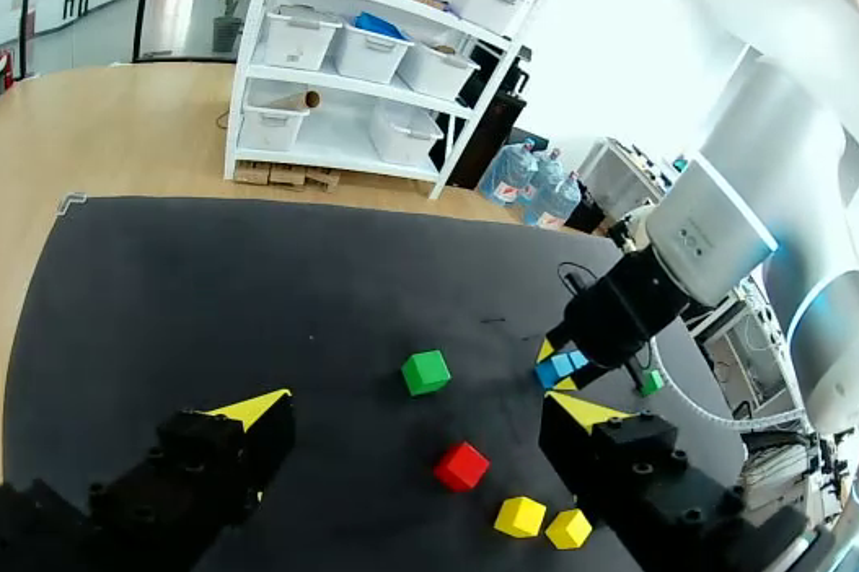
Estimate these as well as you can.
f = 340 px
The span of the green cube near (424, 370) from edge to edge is 4.0 centimetres.
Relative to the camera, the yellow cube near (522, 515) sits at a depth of 22.6 centimetres.
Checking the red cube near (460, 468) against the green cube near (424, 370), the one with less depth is the red cube.
